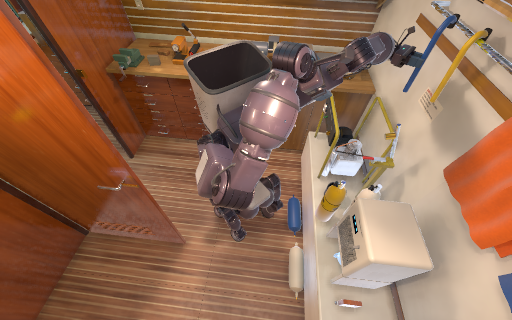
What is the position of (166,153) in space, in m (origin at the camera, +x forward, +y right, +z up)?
(2.433, -1.021, 0.074)

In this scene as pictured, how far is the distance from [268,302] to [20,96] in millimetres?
1760

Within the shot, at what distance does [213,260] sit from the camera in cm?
174.9

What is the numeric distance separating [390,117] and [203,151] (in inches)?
53.92

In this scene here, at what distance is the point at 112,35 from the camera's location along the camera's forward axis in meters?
1.919

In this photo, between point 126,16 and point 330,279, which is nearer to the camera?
point 330,279

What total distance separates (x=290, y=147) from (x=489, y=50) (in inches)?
68.03

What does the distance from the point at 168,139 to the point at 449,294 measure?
2.635 metres

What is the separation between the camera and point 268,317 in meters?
1.525

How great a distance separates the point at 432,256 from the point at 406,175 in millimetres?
446

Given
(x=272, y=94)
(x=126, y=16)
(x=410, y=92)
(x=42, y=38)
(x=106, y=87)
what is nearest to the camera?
(x=272, y=94)

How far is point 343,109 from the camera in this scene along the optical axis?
192.9 centimetres

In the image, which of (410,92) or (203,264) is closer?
(410,92)

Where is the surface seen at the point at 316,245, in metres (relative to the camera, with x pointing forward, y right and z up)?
(1.433, 0.406, -0.574)

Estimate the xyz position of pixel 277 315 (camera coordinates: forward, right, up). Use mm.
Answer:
(1533, 155, -1118)

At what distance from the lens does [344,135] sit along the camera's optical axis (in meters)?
1.759

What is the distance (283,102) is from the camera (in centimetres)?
44.1

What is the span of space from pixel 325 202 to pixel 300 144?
1.088 metres

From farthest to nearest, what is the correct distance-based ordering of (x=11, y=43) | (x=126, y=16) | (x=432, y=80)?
(x=126, y=16) → (x=432, y=80) → (x=11, y=43)

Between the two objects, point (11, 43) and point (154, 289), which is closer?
point (11, 43)

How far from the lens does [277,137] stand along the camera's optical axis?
463 mm

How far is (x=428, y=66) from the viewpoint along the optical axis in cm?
117.1

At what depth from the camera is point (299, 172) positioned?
2.307 meters
